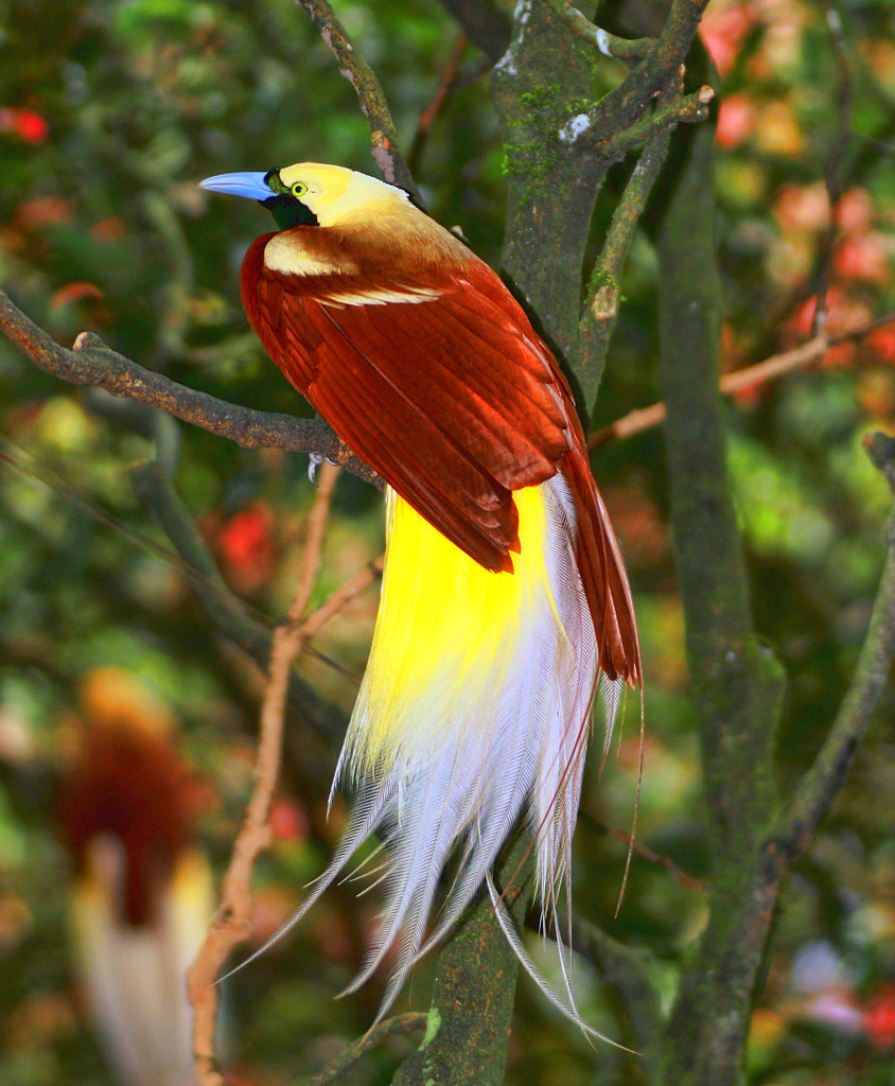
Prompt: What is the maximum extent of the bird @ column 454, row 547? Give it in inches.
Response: ~16.1 inches

